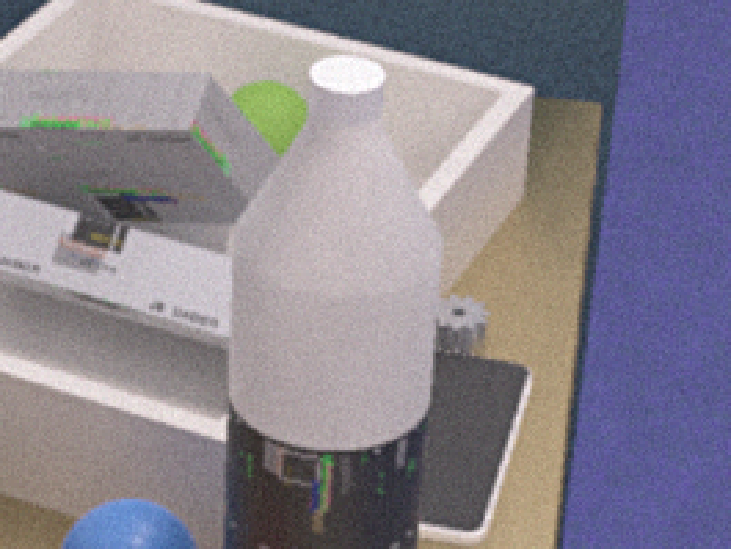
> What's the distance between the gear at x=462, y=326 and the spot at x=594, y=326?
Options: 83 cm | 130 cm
130 cm
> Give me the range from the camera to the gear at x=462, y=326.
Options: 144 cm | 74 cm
144 cm
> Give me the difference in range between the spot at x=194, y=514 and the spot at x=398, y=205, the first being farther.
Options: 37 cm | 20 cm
20 cm
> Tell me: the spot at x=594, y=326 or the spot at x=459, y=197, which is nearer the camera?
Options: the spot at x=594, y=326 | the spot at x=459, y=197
the spot at x=459, y=197
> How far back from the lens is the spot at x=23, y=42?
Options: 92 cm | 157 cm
157 cm
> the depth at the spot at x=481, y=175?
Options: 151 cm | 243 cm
151 cm
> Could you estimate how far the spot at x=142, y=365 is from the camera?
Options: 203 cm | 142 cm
142 cm
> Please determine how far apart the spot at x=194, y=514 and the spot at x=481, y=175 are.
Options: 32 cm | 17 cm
32 cm
